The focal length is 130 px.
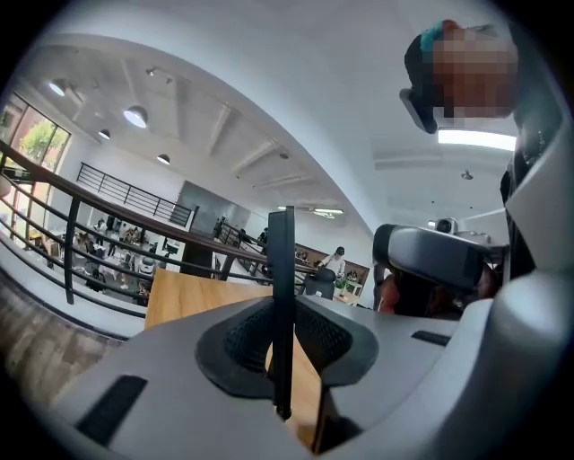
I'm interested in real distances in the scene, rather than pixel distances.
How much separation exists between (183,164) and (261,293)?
6.240 meters

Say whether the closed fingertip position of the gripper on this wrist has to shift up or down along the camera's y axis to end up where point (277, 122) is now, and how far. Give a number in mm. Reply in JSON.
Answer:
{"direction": "up", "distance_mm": 1030}

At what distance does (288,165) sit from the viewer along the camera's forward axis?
404.0 cm

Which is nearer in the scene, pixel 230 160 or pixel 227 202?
pixel 230 160

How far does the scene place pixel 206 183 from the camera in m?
5.358

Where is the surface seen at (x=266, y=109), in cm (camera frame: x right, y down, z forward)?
(-15.7, -106.2, 94.3)

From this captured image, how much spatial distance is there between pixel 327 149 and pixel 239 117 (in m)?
2.857

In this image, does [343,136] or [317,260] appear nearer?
[343,136]

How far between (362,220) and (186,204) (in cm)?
651.1

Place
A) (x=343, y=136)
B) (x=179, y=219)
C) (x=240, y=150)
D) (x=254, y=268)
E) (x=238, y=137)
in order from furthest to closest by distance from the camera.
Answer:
(x=179, y=219), (x=240, y=150), (x=238, y=137), (x=254, y=268), (x=343, y=136)

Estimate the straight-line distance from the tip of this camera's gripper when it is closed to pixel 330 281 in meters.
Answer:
1.791

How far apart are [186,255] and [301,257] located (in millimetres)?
4620

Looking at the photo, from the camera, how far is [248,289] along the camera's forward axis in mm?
968

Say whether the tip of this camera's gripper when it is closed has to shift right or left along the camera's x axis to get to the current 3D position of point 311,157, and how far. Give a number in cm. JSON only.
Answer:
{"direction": "right", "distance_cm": 28.7}

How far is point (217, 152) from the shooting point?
4710 millimetres

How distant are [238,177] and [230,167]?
595mm

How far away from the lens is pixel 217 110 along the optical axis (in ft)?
8.749

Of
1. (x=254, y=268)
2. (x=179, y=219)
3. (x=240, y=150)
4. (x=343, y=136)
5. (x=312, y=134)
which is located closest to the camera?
(x=312, y=134)

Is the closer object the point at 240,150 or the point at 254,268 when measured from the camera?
the point at 254,268

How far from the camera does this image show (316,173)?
1628mm

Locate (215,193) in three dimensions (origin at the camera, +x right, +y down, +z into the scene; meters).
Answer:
(-3.233, -1.729, 5.818)

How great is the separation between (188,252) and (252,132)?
13.214 ft

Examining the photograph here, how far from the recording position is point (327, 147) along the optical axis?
1.513 m

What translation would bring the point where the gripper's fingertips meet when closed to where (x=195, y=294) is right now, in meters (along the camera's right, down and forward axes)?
(-0.476, 0.283, 0.490)

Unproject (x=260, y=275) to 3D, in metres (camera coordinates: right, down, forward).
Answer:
(-0.580, 1.072, 3.113)

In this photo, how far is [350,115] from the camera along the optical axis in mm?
1677

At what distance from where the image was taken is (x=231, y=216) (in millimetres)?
6452
